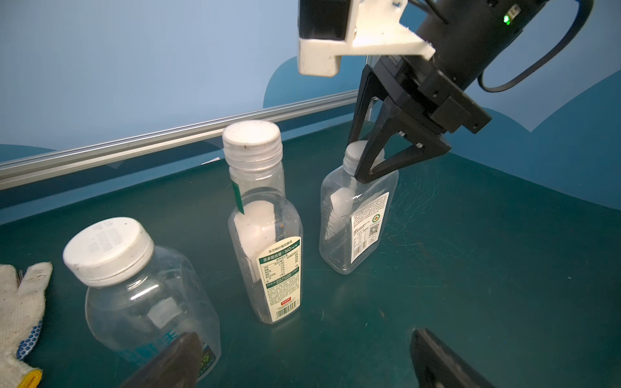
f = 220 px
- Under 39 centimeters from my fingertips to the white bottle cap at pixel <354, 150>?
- yep
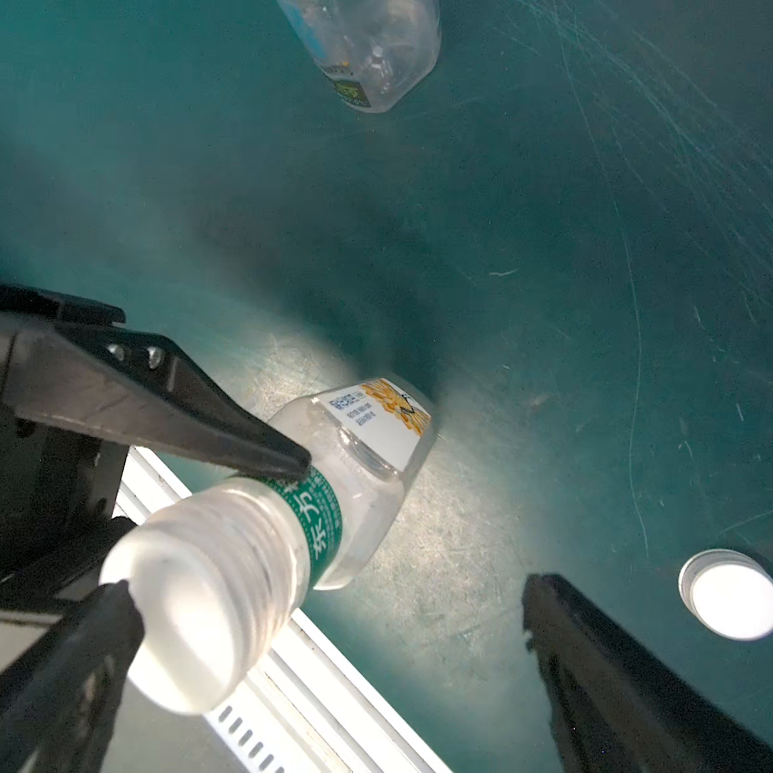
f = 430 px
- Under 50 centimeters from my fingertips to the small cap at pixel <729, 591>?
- yep
